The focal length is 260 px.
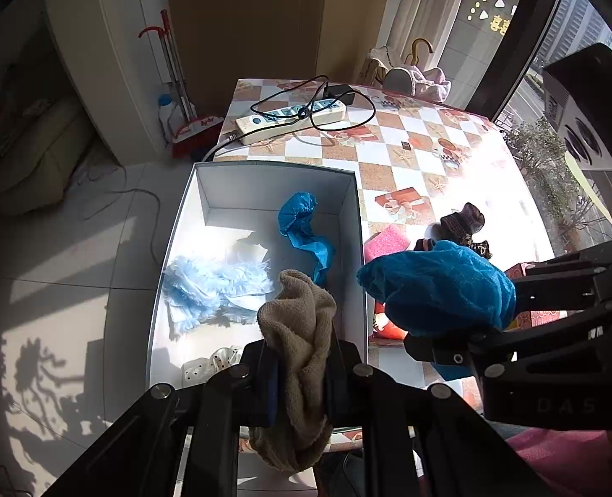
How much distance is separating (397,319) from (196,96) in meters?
1.314

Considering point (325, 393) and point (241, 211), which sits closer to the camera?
point (325, 393)

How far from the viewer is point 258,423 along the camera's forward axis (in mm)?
64

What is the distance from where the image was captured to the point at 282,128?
44.6 cm

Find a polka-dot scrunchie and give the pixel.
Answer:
(213, 364)

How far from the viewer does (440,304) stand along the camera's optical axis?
3.66 inches

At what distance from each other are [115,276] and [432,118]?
1.247m

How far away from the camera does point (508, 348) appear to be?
0.067 metres

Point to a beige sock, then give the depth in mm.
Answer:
(301,327), 94 mm

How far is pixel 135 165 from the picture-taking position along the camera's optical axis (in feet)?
3.605

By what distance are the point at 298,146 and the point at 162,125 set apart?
3.402ft

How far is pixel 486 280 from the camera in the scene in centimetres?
9.8

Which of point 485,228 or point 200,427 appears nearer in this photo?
point 200,427

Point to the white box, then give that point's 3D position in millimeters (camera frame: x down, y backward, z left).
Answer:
(356, 239), at (-10, -282, -56)

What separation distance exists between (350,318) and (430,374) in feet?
0.518

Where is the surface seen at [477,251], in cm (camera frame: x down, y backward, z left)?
(0.3, -34.0, -27.0)

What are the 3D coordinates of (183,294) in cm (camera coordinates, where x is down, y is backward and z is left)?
(4.5, -23.4, 12.2)

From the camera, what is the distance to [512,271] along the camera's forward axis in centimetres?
23.4

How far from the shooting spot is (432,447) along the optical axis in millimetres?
47

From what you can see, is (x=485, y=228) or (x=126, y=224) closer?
(x=485, y=228)

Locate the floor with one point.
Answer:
(74, 264)
